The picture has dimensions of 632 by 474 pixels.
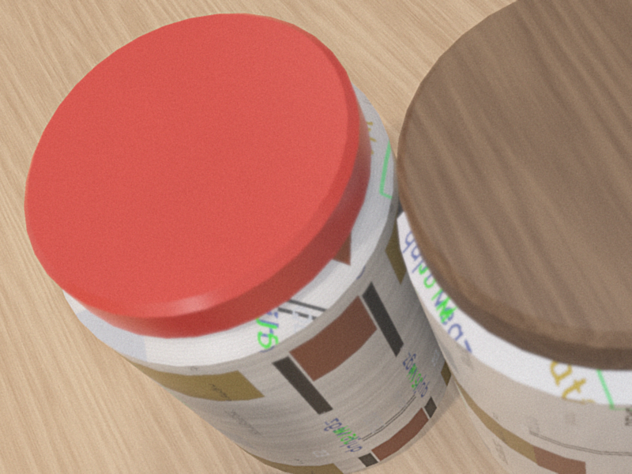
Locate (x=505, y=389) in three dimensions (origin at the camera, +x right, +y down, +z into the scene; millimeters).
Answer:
(36, 29, 168)

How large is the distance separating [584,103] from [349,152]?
4.5 cm

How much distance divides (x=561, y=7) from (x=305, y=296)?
0.249ft

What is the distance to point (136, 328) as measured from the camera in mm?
176

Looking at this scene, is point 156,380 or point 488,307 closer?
point 488,307

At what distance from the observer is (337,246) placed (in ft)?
0.577

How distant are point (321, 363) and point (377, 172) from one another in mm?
44

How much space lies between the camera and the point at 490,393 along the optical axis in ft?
0.588

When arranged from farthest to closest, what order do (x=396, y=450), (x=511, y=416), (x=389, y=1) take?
1. (x=389, y=1)
2. (x=396, y=450)
3. (x=511, y=416)

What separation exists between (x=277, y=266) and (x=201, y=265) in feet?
0.050

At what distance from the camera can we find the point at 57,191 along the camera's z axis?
0.616ft

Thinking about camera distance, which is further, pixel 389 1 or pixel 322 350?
pixel 389 1

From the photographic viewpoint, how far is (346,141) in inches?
6.81

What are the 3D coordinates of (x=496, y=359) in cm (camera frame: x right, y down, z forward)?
(3.3, 2.2, 16.0)

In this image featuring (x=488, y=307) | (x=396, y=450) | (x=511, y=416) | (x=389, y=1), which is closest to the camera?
(x=488, y=307)

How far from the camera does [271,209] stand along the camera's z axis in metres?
0.170

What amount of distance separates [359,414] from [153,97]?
9.5cm

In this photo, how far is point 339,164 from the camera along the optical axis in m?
0.171

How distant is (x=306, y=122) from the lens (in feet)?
0.584

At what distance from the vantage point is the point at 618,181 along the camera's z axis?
0.149m

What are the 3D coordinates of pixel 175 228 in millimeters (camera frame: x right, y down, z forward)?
(-28, -2, 174)

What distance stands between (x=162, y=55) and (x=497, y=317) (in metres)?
0.100
